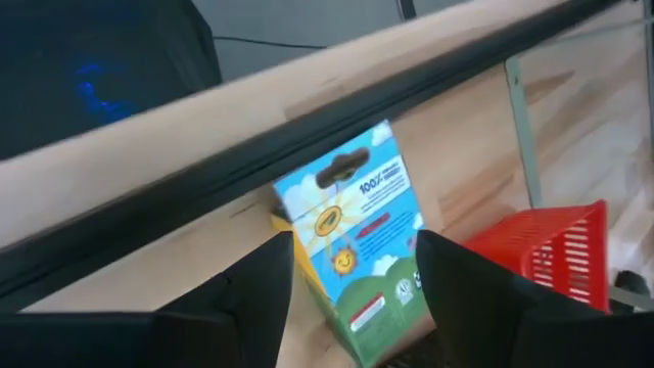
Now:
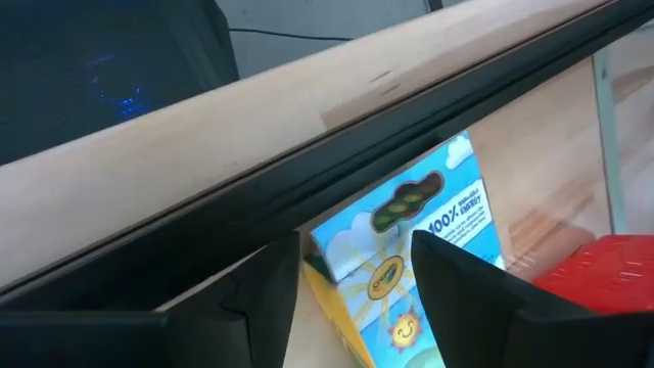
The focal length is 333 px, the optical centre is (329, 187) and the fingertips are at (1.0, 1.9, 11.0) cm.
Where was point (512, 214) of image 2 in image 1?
[441, 189]
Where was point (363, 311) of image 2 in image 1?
[312, 243]
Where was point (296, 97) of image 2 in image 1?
[265, 97]
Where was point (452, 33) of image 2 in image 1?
[386, 49]
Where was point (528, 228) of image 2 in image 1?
[457, 201]
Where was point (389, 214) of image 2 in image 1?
[329, 176]
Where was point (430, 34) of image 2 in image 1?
[370, 50]
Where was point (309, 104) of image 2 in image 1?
[274, 103]
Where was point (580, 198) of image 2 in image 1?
[501, 180]
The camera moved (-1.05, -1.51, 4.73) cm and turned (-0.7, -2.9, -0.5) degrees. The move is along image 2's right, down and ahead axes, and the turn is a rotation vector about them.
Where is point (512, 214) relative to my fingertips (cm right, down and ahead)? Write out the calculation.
Same point in image 1: (441, 189)
Lens distortion: small
With the camera's turn undone = (441, 189) rotated by (0.7, 2.9, 0.5) degrees = (460, 186)
Shift in x = 460 - 512 = -52 px
Pixels from centre = 460 - 329 = 131 px
Depth = (focal length * move right - pixels from centre * move ahead) / shift = (333 * (-1.05) - 131 * 4.73) / (-52) = (-349.65 - 619.63) / (-52) = -969.28 / (-52) = 18.6 cm
Right of the camera = (x - centre x) * depth / focal length = (512 - 329) * 18.6 / 333 = 10.2 cm
Down from the camera = (y - centre y) * depth / focal length = (214 - 187) * 18.6 / 333 = 1.5 cm
Offset = (right, down, depth) - fingertips = (10.2, 1.5, 18.6) - (1.0, 1.9, 11.0) = (9.2, -0.4, 7.6) cm
Would the fingertips close on that exact spot? no
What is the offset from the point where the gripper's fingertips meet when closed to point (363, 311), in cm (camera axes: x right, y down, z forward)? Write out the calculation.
Same point in image 1: (312, 243)
Lens distortion: small
With the camera's turn undone = (312, 243) rotated by (0.7, 2.9, 0.5) degrees = (328, 239)
Shift in y = 239 - 311 = -72 px
Pixels from centre = 239 - 187 = 52 px
Depth = (focal length * move down - pixels from centre * move ahead) / shift = (333 * (-1.51) - 52 * 4.73) / (-72) = (-502.83 - 245.96) / (-72) = -748.79 / (-72) = 10.4 cm
Right of the camera = (x - centre x) * depth / focal length = (363 - 329) * 10.4 / 333 = 1.1 cm
Down from the camera = (y - centre y) * depth / focal length = (311 - 187) * 10.4 / 333 = 3.9 cm
Offset = (right, down, depth) - fingertips = (1.1, 3.9, 10.4) - (1.0, 1.9, 11.0) = (0.1, 2.0, -0.6) cm
Would the fingertips close on that exact spot? maybe
